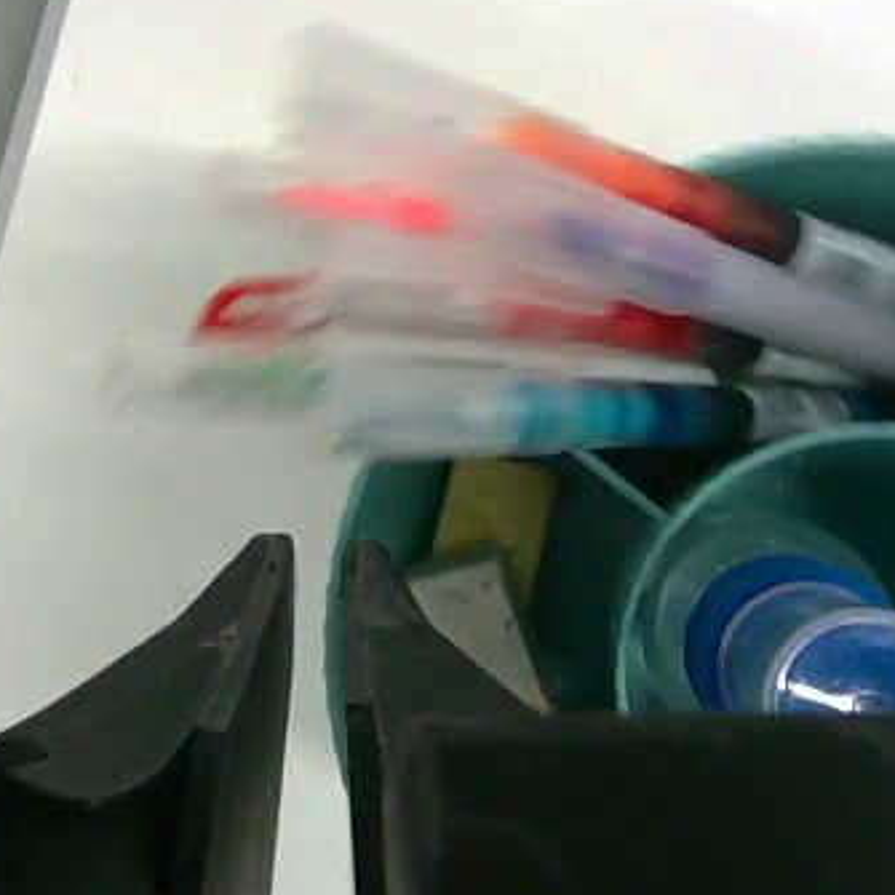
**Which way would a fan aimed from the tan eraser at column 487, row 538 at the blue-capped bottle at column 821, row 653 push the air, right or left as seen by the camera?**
right

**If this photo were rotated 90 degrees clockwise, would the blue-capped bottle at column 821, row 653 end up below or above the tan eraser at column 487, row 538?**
below

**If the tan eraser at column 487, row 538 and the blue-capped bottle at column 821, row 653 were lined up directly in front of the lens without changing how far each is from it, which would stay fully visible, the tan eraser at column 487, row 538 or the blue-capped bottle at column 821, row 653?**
the blue-capped bottle

